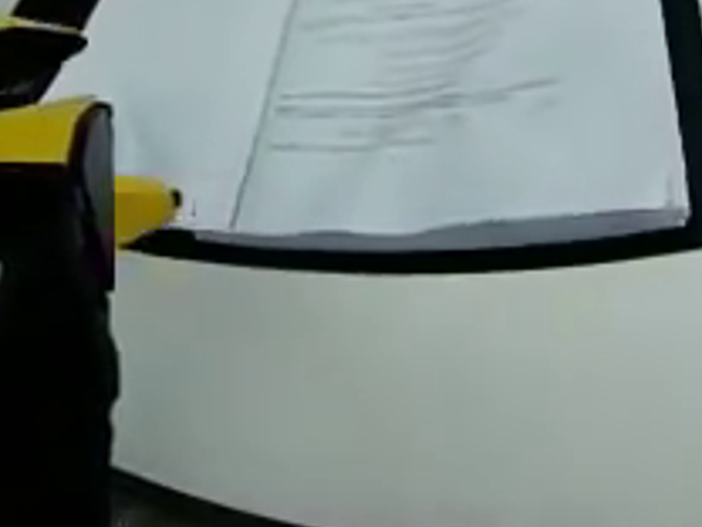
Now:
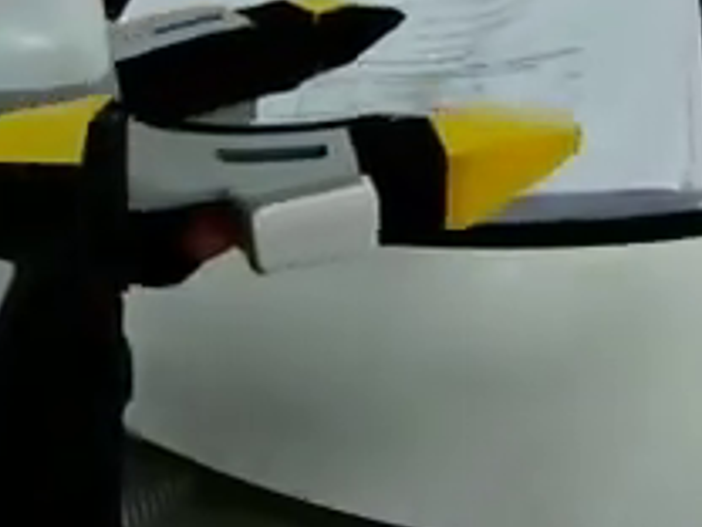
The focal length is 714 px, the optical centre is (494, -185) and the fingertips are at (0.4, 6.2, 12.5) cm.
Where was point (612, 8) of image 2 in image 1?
[581, 39]
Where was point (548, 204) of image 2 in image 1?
[528, 227]
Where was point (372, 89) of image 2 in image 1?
[345, 121]
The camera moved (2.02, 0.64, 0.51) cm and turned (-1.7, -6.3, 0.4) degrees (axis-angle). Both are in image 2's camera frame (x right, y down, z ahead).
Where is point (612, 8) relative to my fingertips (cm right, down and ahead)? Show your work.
In image 1: (581, 39)
Lens distortion: small
Without the rotation = (581, 39) rotated by (1.7, 6.3, -0.4) degrees = (662, 19)
Shift in x = 662 − 612 = 50 px
Pixels from centre = 662 − 494 = 168 px
Depth = (focal length × move right − pixels from centre × move ahead) ÷ shift = (714 × 2.02 − 168 × 0.51) ÷ 50 = (1442.28 − 85.68) ÷ 50 = 1356.6 ÷ 50 = 27.1 cm
Right of the camera ≈ 4.6 cm
Down from the camera ≈ 7.6 cm
From the fingertips = (right, down, depth) − fingertips = (4.6, 7.6, 27.1) − (0.4, 6.2, 12.5) = (4.2, 1.4, 14.6) cm
Is that point where the fingertips would close? no
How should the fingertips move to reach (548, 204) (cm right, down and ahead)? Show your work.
In image 1: (528, 227)
Lens distortion: significant, but it mostly cancels in the depth
Without the rotation = (528, 227) rotated by (1.7, 6.3, -0.4) degrees = (609, 203)
Shift in x = 609 − 548 = 61 px
Pixels from centre = 609 − 494 = 115 px
Depth = (focal length × move right − pixels from centre × move ahead) ÷ shift = (714 × 2.02 − 115 × 0.51) ÷ 61 = (1442.28 − 58.65) ÷ 61 = 1383.63 ÷ 61 = 22.7 cm
Right of the camera ≈ 1.9 cm
Down from the camera ≈ 13.9 cm
From the fingertips = (right, down, depth) − fingertips = (1.9, 13.9, 22.7) − (0.4, 6.2, 12.5) = (1.5, 7.7, 10.2) cm
Is that point where the fingertips would close? no
